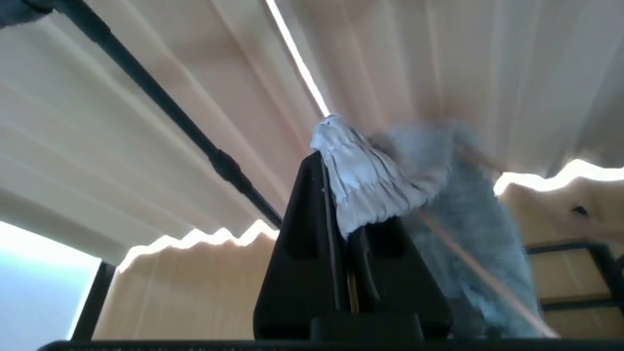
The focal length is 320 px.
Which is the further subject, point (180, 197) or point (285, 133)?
point (180, 197)

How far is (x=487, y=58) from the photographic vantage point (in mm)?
670

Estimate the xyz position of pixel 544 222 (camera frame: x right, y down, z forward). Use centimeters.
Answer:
(78.2, 15.9, 104.5)

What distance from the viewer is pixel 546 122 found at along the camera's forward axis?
0.825 meters

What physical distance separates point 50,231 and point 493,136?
67.45 inches

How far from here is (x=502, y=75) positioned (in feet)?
2.309

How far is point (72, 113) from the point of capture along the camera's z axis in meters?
0.794

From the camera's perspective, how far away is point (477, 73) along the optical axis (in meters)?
0.702

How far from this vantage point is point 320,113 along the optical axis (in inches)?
32.14

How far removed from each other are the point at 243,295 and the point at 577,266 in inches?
47.82

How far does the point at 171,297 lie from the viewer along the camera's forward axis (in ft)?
5.049

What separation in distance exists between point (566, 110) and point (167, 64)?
95.3cm

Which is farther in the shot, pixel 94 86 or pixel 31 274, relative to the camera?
pixel 31 274

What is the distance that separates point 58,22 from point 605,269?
4.875ft

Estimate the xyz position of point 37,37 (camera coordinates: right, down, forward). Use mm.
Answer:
(-534, -271, 625)

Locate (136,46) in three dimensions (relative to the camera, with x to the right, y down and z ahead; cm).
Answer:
(-34.6, -26.0, 64.0)

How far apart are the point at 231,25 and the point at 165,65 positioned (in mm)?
177

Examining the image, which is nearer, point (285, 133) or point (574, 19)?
point (574, 19)

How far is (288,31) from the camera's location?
62.9 centimetres

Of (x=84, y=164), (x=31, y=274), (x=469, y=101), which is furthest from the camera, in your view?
(x=31, y=274)

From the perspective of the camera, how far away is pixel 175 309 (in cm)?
149.9

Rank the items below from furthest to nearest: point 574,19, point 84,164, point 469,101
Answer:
point 84,164 → point 469,101 → point 574,19

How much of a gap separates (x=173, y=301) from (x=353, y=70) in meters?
1.393
